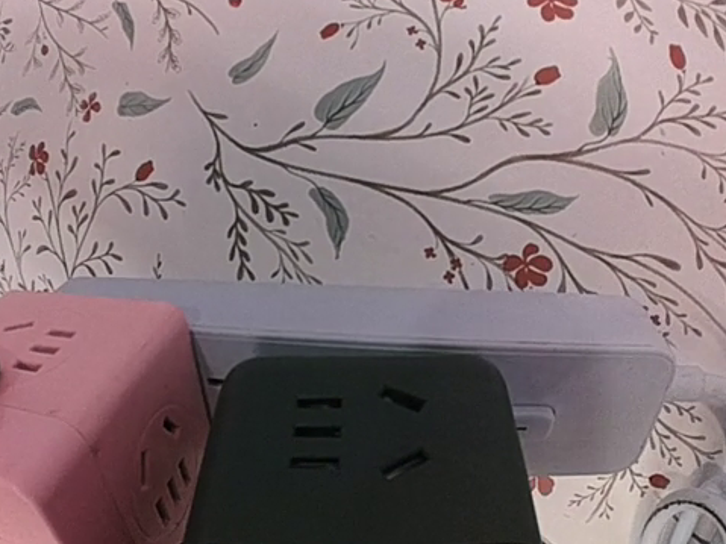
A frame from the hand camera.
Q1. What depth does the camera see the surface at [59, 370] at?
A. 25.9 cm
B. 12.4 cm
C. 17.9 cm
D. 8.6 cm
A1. D

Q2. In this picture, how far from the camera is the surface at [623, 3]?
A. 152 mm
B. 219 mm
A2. A

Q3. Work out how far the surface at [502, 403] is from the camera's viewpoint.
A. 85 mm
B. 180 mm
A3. A

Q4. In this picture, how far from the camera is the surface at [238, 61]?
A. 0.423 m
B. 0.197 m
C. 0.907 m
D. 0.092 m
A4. B

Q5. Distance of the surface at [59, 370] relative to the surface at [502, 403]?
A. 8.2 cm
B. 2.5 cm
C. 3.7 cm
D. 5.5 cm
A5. A

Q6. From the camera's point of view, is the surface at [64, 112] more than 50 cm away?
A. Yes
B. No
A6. B

